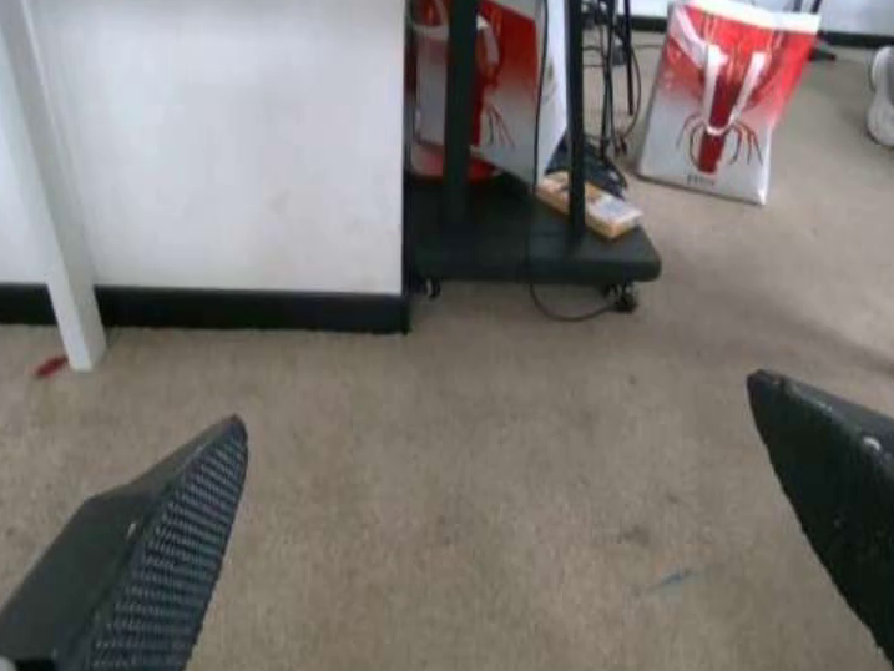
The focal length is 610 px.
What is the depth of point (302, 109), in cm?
77.0
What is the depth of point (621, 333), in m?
0.961
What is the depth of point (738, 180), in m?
1.362
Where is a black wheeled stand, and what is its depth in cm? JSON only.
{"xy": [469, 231], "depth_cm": 99.1}
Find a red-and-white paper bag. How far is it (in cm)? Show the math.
Pixel: (731, 65)
Edge pixels: (655, 80), (783, 108)
Apparent span = √((783 − 655)² + (108 − 80)²) = 131 px
Actual span ≈ 26.7 cm
Depth = focal length × actual span ÷ apparent span = 610 × 26.7 ÷ 131 = 124.3 cm
